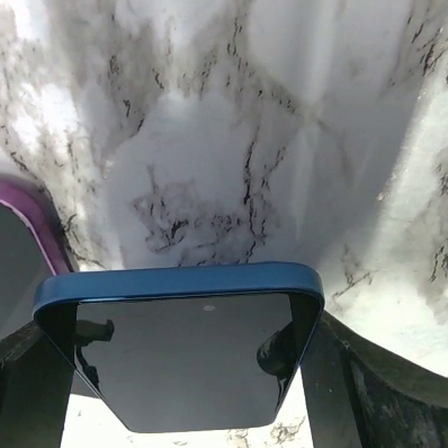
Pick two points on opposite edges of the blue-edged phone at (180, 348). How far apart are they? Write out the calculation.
True size ≈ 7.0 cm
Endpoints: (64, 355), (306, 342)
Size in pixels = √((306 − 64)² + (355 − 342)²) = 242 px
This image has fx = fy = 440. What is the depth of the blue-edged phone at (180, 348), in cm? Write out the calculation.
Depth = focal length × true size ÷ size in pixels = 440 × 7.0 ÷ 242 = 12.7 cm
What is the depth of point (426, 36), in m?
0.09
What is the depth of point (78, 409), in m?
0.28
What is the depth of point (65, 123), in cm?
12.1
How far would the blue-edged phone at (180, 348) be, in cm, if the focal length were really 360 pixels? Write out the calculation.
Depth = focal length × true size ÷ size in pixels = 360 × 7.0 ÷ 242 = 10.4 cm
